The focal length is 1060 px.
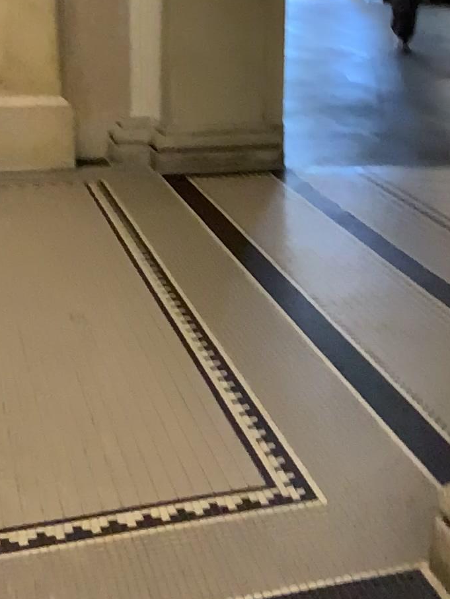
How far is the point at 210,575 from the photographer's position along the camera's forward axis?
2.33 m

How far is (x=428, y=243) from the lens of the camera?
4458mm

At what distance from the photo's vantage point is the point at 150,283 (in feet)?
13.3

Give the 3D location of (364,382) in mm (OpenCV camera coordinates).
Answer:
(424, 252, 3225)

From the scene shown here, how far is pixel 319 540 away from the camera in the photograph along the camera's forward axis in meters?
2.44

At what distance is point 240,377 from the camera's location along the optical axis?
327 cm

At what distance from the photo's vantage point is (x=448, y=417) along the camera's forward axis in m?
2.97

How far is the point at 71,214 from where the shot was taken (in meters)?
4.88

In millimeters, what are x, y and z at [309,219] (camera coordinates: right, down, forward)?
(391, -373, 4877)

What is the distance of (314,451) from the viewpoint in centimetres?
284

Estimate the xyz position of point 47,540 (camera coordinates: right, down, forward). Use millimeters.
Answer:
(-394, 536, 2465)

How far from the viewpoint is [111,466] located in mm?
2772
